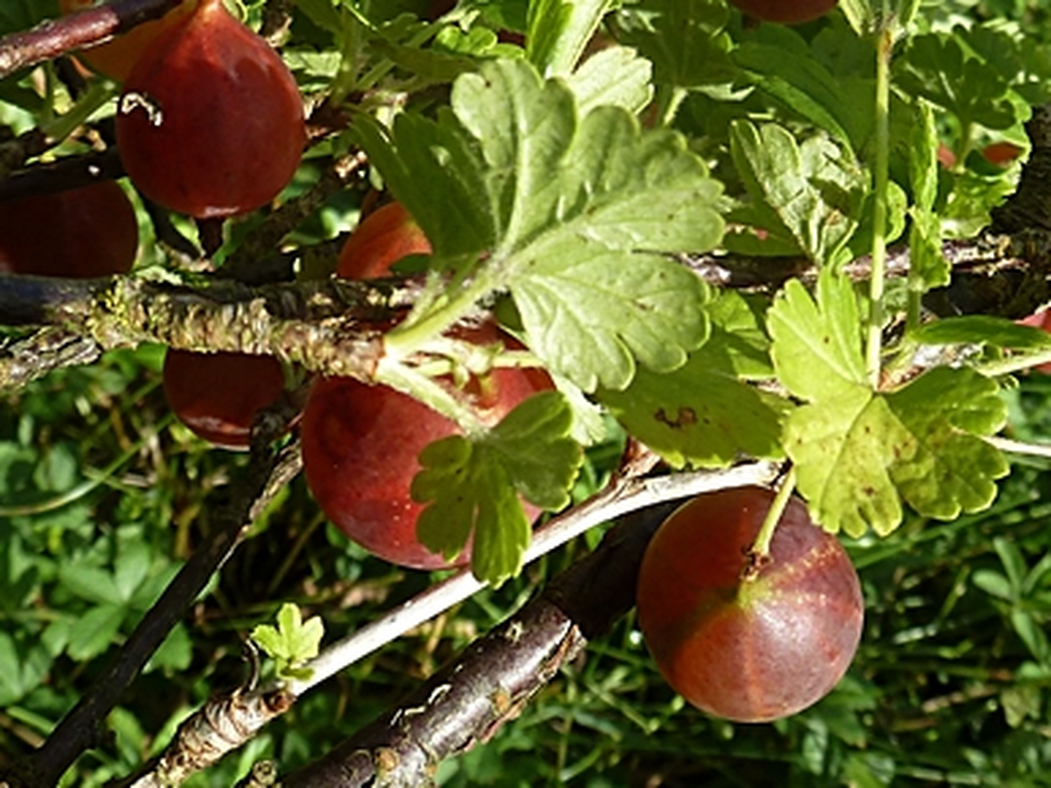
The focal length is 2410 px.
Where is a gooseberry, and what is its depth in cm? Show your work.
Location: (392, 449)
Opposite edges: (321, 514), (506, 343)
Size in pixels = √((506 - 321)² + (514 - 343)²) = 252 px
Real size ≈ 2.3 cm
Depth = focal length × real size / size in pixels = 2410 × 2.3 / 252 = 22.0 cm
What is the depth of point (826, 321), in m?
0.19
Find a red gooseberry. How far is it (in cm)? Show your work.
Location: (748, 607)
Opposite edges: (677, 509), (818, 696)
Size in pixels = √((818 - 677)² + (696 - 509)²) = 234 px
Real size ≈ 2.2 cm
Depth = focal length × real size / size in pixels = 2410 × 2.2 / 234 = 22.7 cm
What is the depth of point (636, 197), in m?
0.19
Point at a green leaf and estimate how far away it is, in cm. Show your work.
Location: (560, 221)
Opposite edges: (408, 112), (704, 338)
Size in pixels = √((704 - 408)² + (338 - 112)²) = 372 px
Real size ≈ 2.9 cm
Depth = focal length × real size / size in pixels = 2410 × 2.9 / 372 = 18.8 cm
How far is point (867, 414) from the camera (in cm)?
19.5
